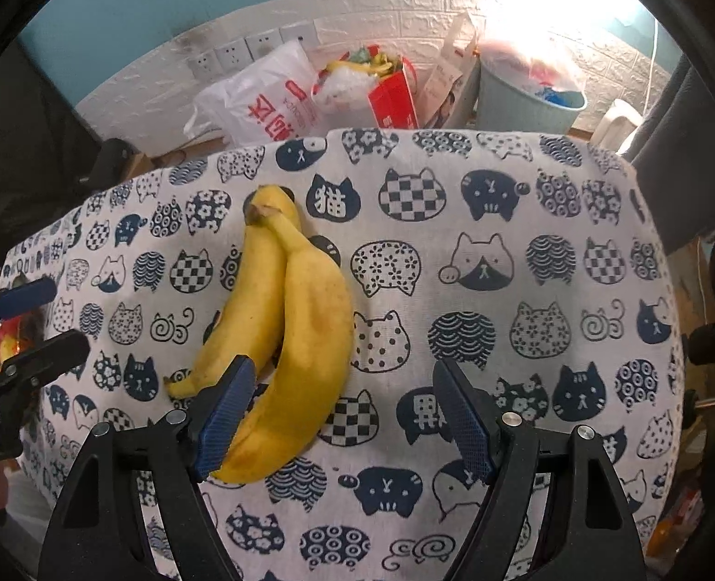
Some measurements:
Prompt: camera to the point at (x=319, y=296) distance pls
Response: About 0.136 m from the camera.

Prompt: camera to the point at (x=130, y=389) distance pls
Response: About 0.161 m from the camera.

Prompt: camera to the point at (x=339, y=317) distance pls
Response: About 0.139 m from the camera.

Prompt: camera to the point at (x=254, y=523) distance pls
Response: About 0.124 m from the camera.

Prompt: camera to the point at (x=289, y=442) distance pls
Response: About 0.125 m from the camera.

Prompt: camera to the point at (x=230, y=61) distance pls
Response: About 0.482 m from the camera.

